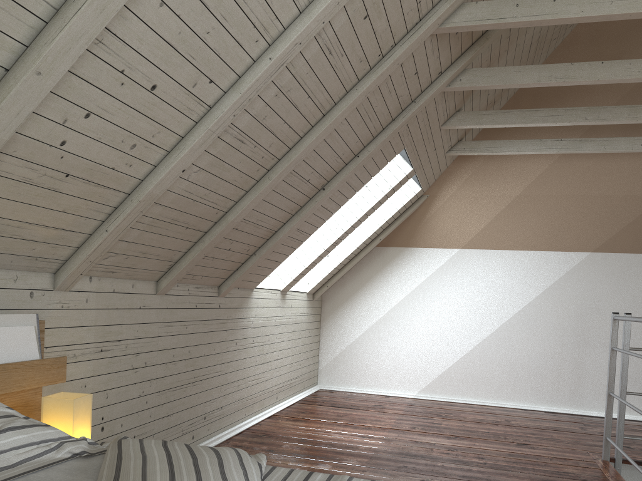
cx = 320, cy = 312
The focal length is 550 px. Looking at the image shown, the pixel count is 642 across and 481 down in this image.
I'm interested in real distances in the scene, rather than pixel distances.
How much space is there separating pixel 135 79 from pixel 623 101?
11.5 ft

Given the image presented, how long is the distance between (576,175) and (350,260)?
181 centimetres

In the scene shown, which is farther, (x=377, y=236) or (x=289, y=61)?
(x=377, y=236)

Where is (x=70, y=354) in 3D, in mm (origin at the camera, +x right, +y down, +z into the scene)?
(-854, 146, 1880)

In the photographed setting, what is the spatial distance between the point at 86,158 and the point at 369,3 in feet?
3.30

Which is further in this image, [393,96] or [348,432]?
[348,432]

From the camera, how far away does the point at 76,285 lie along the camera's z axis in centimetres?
189

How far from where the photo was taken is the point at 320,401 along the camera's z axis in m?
4.37

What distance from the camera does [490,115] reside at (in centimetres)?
321

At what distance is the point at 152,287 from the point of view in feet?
7.67

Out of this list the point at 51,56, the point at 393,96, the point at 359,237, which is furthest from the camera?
the point at 359,237

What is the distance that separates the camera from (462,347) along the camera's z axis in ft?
15.3

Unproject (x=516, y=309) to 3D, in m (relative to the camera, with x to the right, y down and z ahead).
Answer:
(1.61, -0.02, 4.53)

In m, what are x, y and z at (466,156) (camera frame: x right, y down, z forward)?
(1.10, -1.17, 4.16)

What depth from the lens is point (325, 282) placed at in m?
4.63

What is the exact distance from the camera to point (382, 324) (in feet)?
15.8

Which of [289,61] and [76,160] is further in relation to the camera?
[289,61]

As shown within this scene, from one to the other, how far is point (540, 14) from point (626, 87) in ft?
6.73

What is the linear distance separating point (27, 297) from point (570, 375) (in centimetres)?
402

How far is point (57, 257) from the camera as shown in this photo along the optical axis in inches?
68.0

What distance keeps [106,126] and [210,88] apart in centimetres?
32

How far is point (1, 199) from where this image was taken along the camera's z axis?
1.36 m

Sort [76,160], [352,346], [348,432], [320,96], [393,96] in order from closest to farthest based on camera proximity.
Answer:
[76,160]
[320,96]
[393,96]
[348,432]
[352,346]
